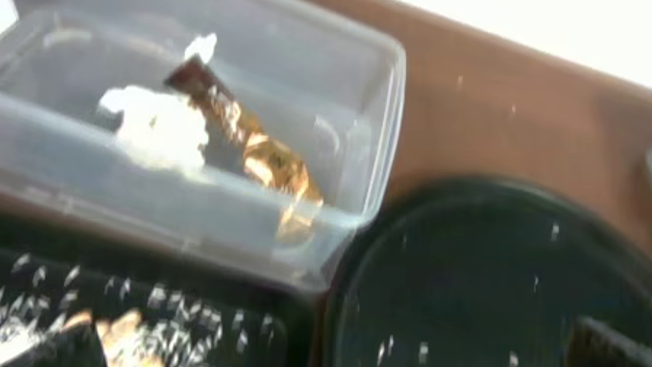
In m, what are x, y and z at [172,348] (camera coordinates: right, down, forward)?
(-0.098, 0.105, 0.304)

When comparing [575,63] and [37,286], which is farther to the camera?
[575,63]

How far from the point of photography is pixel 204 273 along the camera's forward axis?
32.2cm

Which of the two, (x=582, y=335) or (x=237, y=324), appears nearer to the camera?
(x=582, y=335)

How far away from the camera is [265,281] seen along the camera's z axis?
1.118 ft

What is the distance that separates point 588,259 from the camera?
0.445m

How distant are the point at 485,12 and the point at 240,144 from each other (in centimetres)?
43.5

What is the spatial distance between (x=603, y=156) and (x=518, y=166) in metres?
0.138

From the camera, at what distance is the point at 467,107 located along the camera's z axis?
536 mm

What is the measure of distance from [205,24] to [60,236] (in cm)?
21.1

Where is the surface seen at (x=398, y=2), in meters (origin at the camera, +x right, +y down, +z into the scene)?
(0.096, -0.240, 0.620)

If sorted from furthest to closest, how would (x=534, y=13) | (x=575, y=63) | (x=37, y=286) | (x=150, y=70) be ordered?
(x=575, y=63)
(x=534, y=13)
(x=150, y=70)
(x=37, y=286)

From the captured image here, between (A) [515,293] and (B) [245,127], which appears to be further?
(A) [515,293]

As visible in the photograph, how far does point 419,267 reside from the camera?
39.1 cm

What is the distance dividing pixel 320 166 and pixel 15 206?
229 mm

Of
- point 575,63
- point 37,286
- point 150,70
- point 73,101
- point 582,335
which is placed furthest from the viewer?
point 575,63

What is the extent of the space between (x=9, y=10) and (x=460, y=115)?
43.1 cm

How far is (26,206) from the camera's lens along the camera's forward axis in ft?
1.074

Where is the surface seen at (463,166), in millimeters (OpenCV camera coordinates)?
(140, -17, 477)

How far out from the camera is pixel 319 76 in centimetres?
42.8

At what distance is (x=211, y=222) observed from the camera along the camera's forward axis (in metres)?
0.315

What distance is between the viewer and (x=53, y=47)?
410 millimetres

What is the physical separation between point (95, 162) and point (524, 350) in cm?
34.2
